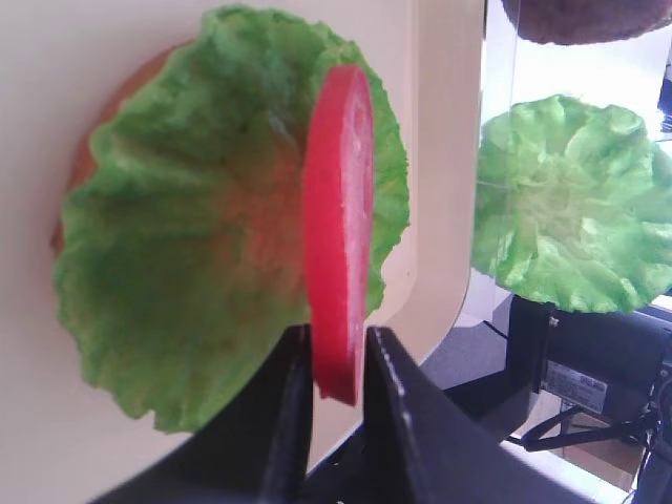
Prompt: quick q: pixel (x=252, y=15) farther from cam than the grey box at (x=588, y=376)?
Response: no

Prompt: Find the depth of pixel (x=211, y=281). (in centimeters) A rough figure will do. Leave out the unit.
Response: 13

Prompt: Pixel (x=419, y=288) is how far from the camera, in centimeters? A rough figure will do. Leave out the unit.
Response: 26

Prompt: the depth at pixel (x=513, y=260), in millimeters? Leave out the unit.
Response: 290

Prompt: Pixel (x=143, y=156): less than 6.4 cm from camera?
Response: no

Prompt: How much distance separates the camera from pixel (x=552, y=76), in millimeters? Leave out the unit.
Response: 332

